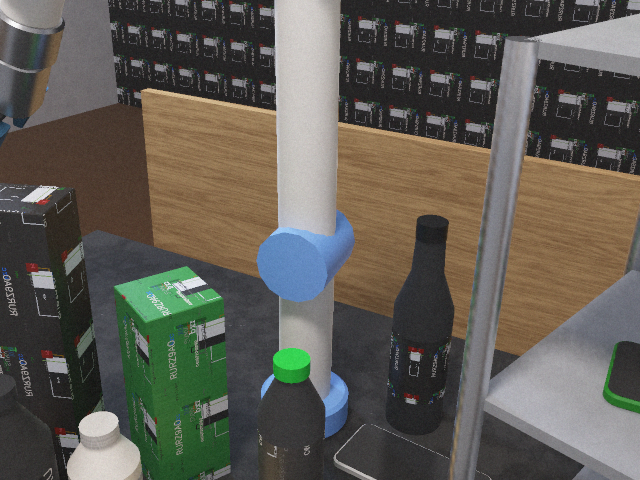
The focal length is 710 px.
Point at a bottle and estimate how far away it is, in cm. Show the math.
Pixel: (291, 422)
Opposite edges: (257, 414), (325, 414)
Size in pixels = 325 − 257 = 68 px
Physical size ≈ 5.6 cm
Depth = focal length × physical size ÷ size in pixels = 710 × 5.6 ÷ 68 = 58.5 cm
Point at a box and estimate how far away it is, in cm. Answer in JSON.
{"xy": [175, 374], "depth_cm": 60.5}
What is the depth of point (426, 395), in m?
0.72
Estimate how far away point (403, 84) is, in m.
3.63
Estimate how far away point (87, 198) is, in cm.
333.9
